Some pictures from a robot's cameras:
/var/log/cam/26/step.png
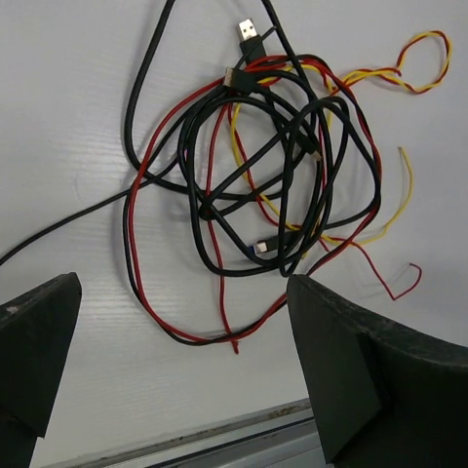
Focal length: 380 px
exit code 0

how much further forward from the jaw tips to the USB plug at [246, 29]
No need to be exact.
about 22 centimetres
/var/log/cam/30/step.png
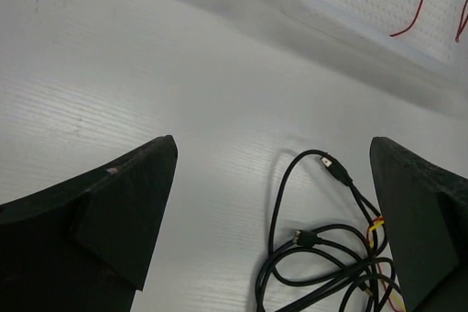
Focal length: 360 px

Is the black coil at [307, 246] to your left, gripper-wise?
no
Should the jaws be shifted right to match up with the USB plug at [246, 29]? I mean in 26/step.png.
yes
